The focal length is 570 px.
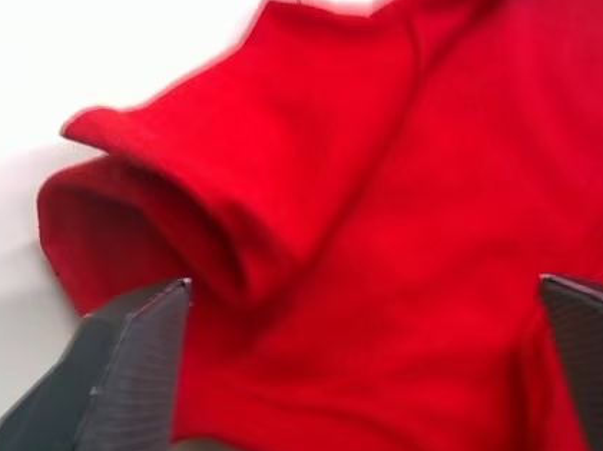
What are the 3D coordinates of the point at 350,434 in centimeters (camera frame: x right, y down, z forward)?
(1.1, 4.6, 12.2)

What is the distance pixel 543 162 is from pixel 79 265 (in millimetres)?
151

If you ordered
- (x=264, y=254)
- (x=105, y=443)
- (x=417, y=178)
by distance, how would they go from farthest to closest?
(x=417, y=178) > (x=264, y=254) > (x=105, y=443)

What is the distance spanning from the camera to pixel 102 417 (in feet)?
0.204

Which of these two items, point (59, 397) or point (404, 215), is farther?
point (404, 215)

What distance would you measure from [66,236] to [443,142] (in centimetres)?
12.2

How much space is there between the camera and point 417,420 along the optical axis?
12.7cm

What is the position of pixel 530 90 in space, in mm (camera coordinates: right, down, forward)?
(86, -50, 212)

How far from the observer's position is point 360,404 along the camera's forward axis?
0.415 feet

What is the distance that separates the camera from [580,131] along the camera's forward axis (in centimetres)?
20.4

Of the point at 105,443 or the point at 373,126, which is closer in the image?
the point at 105,443

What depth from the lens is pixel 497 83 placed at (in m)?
0.212

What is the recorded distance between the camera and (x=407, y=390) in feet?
0.431

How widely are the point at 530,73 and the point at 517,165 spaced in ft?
0.161

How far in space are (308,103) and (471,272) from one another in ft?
0.250

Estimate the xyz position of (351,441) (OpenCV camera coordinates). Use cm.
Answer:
(1.1, 4.7, 12.1)

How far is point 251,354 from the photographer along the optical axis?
5.06 inches

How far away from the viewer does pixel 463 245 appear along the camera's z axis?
0.539ft

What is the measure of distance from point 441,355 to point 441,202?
0.054 m

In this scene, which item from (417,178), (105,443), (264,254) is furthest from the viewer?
(417,178)

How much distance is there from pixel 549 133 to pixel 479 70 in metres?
0.036

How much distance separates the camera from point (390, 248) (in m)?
0.158

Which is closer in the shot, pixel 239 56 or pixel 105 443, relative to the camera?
pixel 105 443
